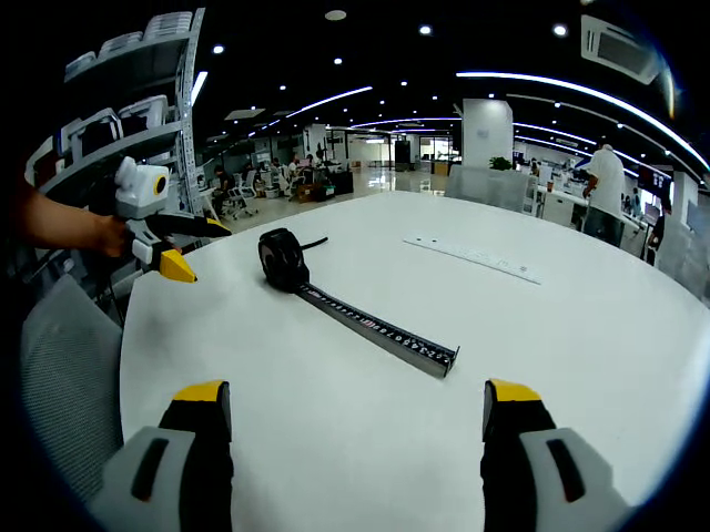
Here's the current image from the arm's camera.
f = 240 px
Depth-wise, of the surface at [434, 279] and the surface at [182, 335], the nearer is the surface at [182, 335].
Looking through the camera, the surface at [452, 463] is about 12.1 cm away.
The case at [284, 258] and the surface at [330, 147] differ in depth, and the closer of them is the case at [284, 258].
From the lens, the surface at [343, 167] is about 532.4 cm away.
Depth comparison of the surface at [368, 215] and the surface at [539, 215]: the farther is the surface at [539, 215].
